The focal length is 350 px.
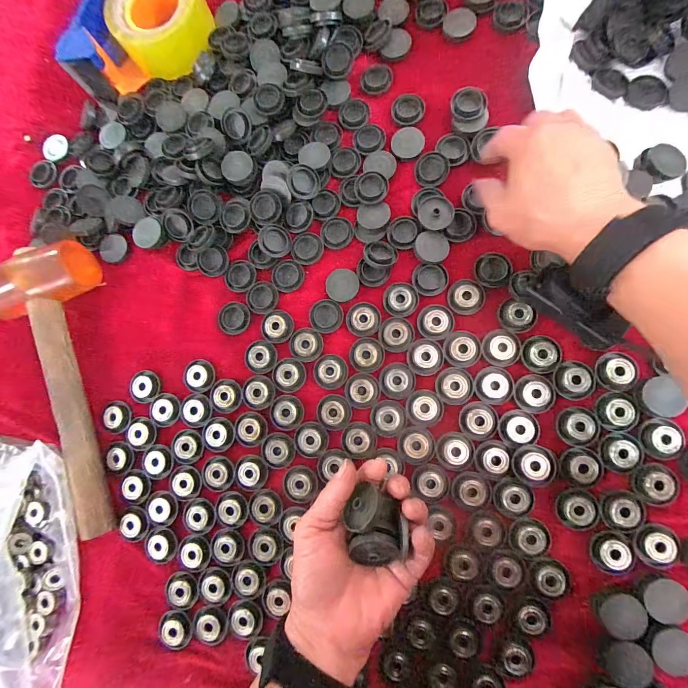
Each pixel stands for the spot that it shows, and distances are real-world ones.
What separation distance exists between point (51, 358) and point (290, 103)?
1.174 feet

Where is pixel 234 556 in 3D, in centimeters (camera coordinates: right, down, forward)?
(-10.2, 20.0, 32.7)

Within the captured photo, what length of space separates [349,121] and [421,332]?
23.3cm

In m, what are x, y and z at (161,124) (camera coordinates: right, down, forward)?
(-0.200, -0.240, 0.382)

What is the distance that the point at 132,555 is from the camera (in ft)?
1.123

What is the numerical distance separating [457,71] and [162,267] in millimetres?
368

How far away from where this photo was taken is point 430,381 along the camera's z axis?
318mm

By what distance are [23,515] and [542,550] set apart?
0.494 metres

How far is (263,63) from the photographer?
14.65 inches

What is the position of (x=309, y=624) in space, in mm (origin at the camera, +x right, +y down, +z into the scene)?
(-22, 177, 219)

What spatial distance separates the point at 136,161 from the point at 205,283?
15.7cm

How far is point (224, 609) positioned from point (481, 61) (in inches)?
23.33

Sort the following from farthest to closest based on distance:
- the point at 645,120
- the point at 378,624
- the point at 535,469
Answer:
the point at 645,120
the point at 535,469
the point at 378,624

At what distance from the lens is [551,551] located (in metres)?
0.288

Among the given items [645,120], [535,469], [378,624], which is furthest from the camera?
[645,120]

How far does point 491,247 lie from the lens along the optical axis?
325mm

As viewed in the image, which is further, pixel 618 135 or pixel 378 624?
pixel 618 135

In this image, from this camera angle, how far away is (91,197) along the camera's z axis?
38.6cm

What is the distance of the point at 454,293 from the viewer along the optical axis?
0.324 metres

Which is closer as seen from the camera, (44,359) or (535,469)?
(535,469)

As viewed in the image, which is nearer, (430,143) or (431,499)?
(431,499)

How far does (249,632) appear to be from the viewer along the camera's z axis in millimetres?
312

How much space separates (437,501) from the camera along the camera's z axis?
12.06 inches
